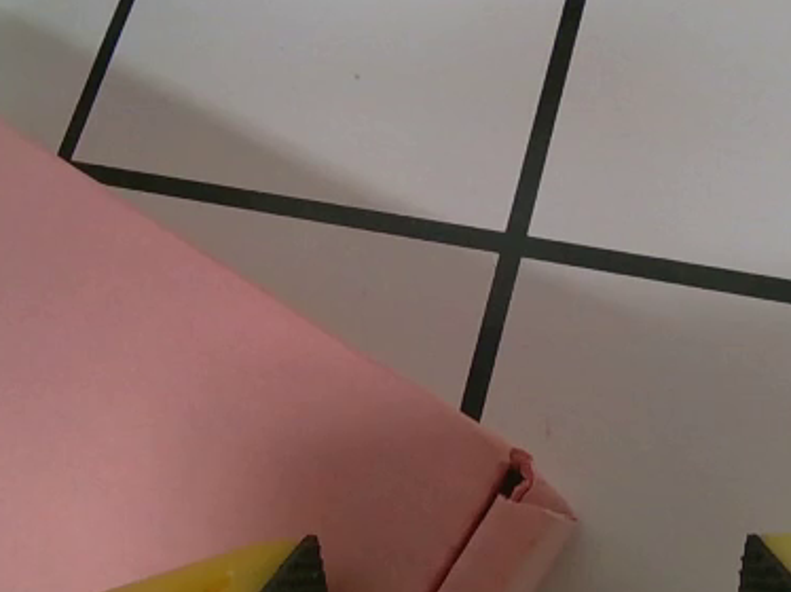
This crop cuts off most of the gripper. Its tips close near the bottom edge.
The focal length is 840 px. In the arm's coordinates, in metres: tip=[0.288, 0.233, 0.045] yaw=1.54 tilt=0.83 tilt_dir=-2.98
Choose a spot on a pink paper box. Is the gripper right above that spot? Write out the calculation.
Pink paper box: at (81, 413)
Where the gripper would land: (580, 582)
Offset right in the picture ≈ -0.061 m
Offset up in the picture ≈ 0.022 m
Picture right, in the arm's axes = (cos(yaw), sin(yaw)) = (cos(1.54), sin(1.54)) = (0.031, 1.000)
Picture up, in the arm's axes = (-sin(yaw), cos(yaw)) = (-1.000, 0.031)
Move = offset right * picture right + offset up * picture up = -0.061 * (0.031, 1.000) + 0.022 * (-1.000, 0.031) = (-0.024, -0.060) m
Goal = tip + move = (0.288, 0.233) + (-0.024, -0.060) = (0.264, 0.173) m
Distance to move = sqrt((-0.024)^2 + (-0.060)^2) = 0.065 m
Lined up (within 0.02 m)? 0.065 >= 0.02, so no
